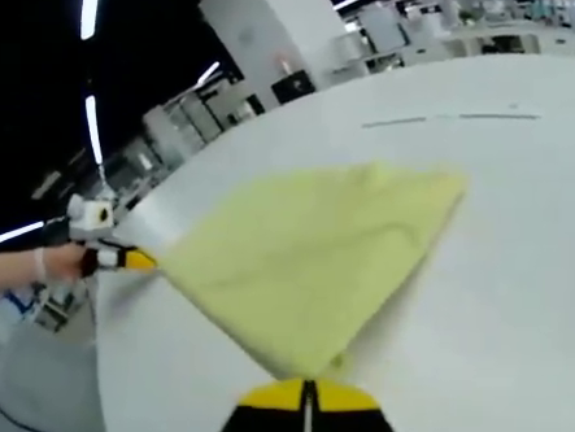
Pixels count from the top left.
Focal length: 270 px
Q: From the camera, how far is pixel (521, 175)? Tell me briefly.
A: Looks like 16.9 cm.
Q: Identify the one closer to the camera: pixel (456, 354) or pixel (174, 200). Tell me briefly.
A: Pixel (456, 354) is closer to the camera.
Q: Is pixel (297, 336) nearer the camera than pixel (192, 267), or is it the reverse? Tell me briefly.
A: Closer: pixel (297, 336)
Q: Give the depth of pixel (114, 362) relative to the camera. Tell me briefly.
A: Its depth is about 25.8 cm.
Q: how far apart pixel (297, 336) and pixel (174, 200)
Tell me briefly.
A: They're about 77.5 cm apart.
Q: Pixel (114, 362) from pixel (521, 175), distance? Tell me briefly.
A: Just about 48.3 cm.
